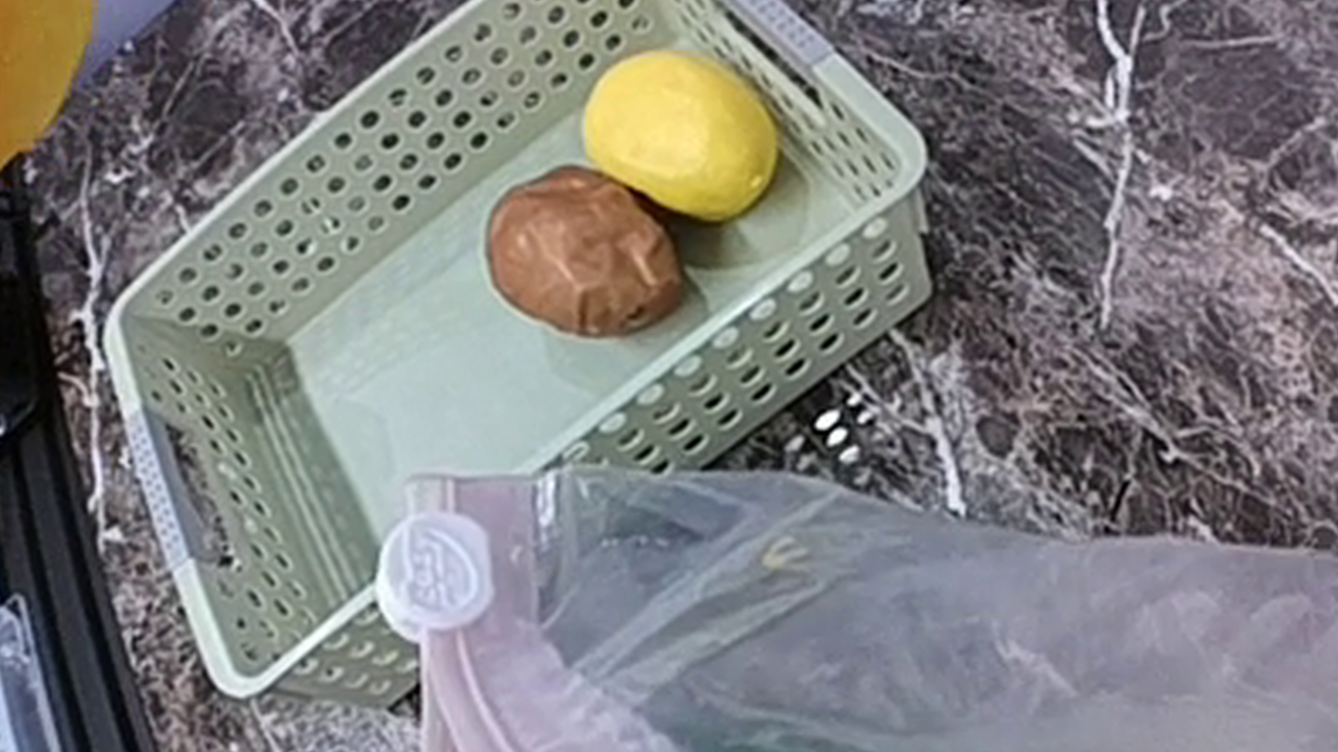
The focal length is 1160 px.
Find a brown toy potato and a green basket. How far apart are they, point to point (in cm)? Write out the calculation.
Brown toy potato: pixel (580, 259), depth ≈ 40.7 cm
Green basket: pixel (320, 353), depth ≈ 50.1 cm
Difference across the image ≈ 13.7 cm
Depth difference = 50.1 − 40.7 = 9.4 cm
Straight-line distance = √(difference across the image² + depth difference²) = √(13.7² + 9.4²) = 16.6 cm
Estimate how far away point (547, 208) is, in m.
0.415
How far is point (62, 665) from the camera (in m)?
0.497
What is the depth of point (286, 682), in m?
0.367
